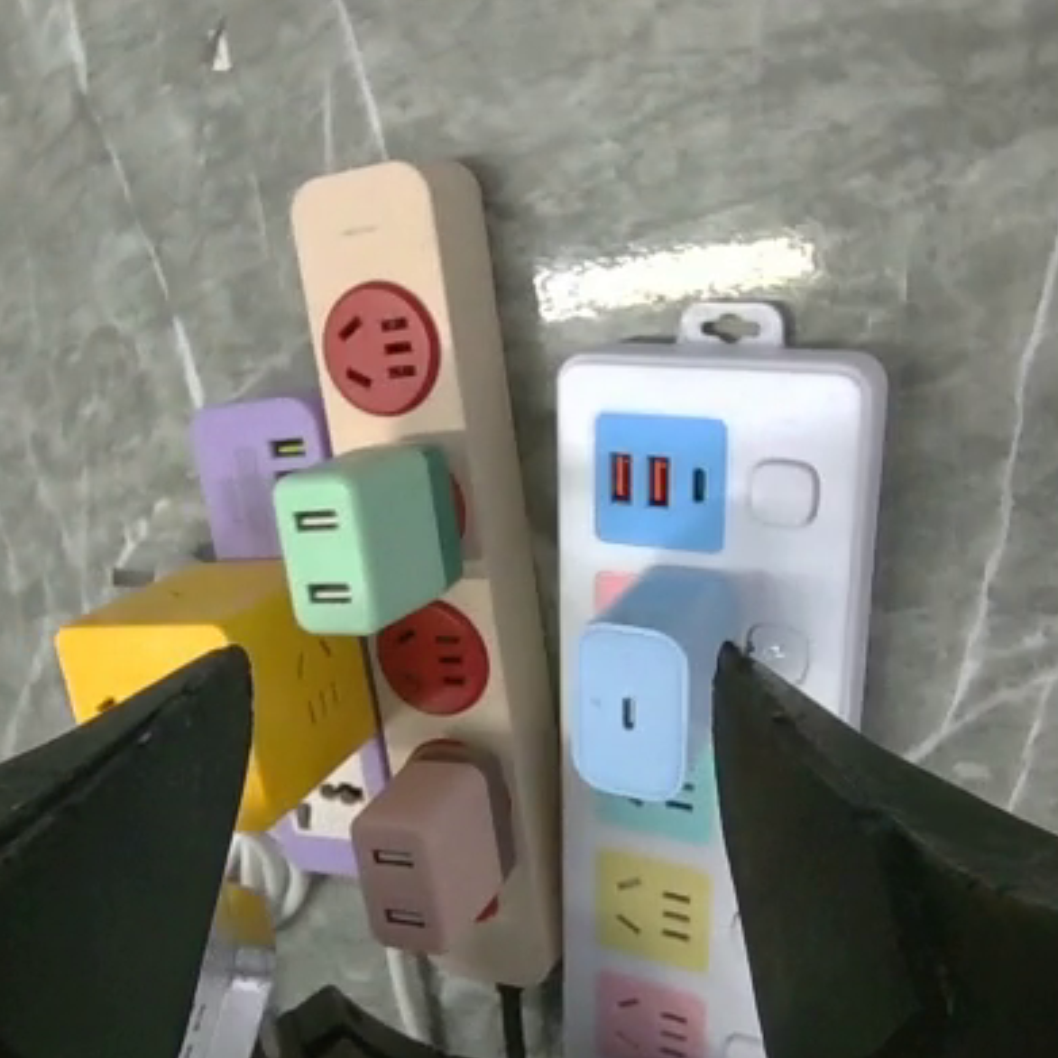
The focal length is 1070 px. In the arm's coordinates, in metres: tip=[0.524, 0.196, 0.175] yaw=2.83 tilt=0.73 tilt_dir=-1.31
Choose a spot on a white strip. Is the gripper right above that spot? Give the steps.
White strip: pixel (845, 577)
Where the gripper would land: (726, 491)
Error right in the picture ~ 0.030 m
Error up in the picture ~ -0.018 m
Picture right, in the arm's axes = (cos(yaw), sin(yaw)) = (cos(2.83), sin(2.83)) = (-0.952, 0.307)
Picture up, in the arm's axes = (-sin(yaw), cos(yaw)) = (-0.307, -0.952)
Move = error right * picture right + error up * picture up = 0.030 * (-0.952, 0.307) + (-0.018) * (-0.307, -0.952) = (-0.023, 0.026) m
Goal = tip + move = (0.524, 0.196) + (-0.023, 0.026) = (0.501, 0.222) m
Distance to move = sqrt((-0.023)**2 + 0.026**2) = 0.035 m
Lined up (within 0.02 m)? 0.035 >= 0.02, so no
